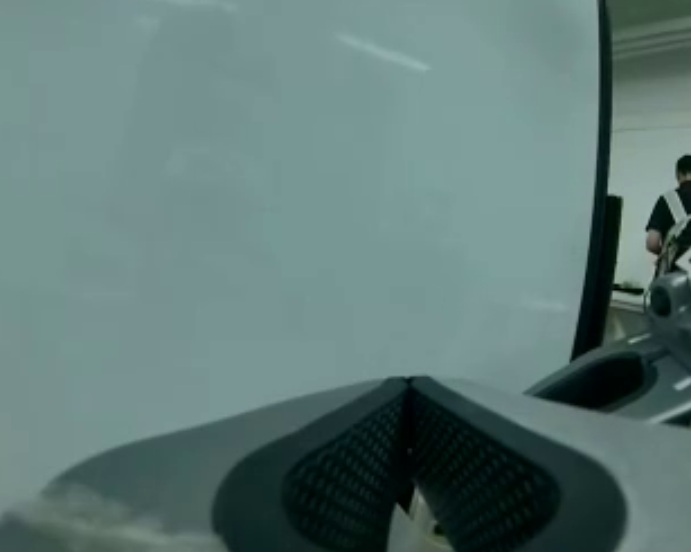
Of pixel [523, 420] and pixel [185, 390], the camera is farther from pixel [185, 390].
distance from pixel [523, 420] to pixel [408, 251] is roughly 11.6 cm
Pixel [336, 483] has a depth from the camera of 8.0 cm.
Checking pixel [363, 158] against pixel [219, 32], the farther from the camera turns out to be pixel [363, 158].
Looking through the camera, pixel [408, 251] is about 18.1 cm away.
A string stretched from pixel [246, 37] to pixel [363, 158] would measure 7.8 cm.
